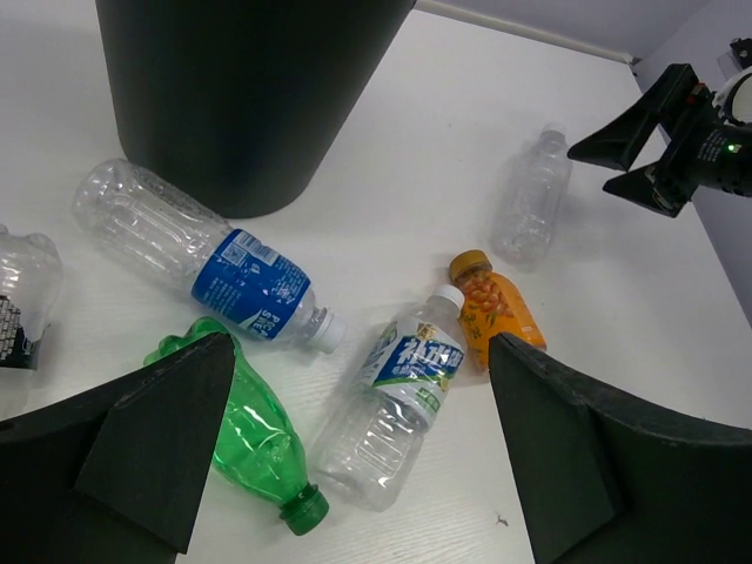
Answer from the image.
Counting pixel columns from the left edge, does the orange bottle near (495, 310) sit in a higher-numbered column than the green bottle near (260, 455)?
Yes
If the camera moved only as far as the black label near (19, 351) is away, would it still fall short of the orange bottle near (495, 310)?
Yes
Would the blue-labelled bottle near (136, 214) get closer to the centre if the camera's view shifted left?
Yes
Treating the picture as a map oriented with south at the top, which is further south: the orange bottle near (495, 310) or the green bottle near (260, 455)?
The orange bottle
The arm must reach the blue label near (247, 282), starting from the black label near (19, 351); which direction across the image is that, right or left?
Right
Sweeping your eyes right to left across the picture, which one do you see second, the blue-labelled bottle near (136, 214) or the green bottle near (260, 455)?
The blue-labelled bottle
